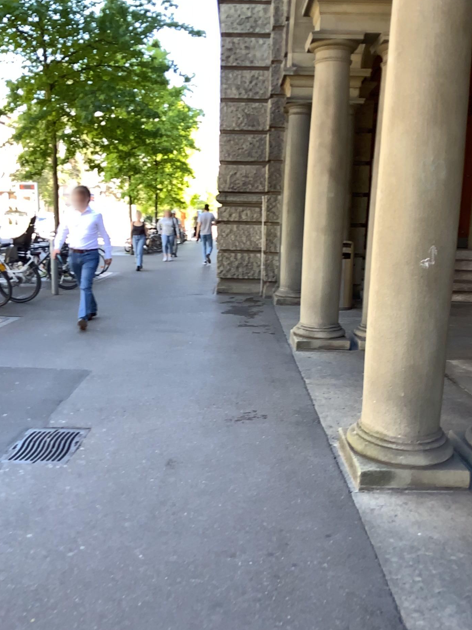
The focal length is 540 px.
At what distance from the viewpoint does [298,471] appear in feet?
9.83

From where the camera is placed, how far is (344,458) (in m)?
2.97

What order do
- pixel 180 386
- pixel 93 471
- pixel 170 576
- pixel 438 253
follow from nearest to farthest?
1. pixel 170 576
2. pixel 438 253
3. pixel 93 471
4. pixel 180 386

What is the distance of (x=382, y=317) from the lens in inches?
110

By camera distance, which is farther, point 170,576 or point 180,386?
point 180,386

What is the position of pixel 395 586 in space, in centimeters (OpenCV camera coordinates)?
(61, 104, 206)

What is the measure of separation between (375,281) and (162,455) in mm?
1612

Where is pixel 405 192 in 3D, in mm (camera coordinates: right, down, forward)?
(846, -611, 2674)

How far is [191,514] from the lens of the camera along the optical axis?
258 cm

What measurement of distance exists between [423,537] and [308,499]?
0.57 meters

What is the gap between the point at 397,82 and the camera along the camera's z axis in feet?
8.50

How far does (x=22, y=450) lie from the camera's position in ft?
10.8

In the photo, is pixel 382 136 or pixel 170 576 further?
pixel 382 136

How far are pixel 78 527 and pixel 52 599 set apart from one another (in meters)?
0.48

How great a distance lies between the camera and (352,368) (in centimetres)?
492

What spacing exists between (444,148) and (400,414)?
136 cm

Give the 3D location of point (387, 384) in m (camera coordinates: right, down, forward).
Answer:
(0.80, 0.37, 2.83)

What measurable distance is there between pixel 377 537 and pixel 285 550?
423mm

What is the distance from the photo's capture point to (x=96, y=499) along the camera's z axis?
2.73 meters

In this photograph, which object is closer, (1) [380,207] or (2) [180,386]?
(1) [380,207]

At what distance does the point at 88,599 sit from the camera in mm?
2006

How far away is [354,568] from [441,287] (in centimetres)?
140

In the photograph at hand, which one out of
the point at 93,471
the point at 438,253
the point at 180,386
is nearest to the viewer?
the point at 438,253
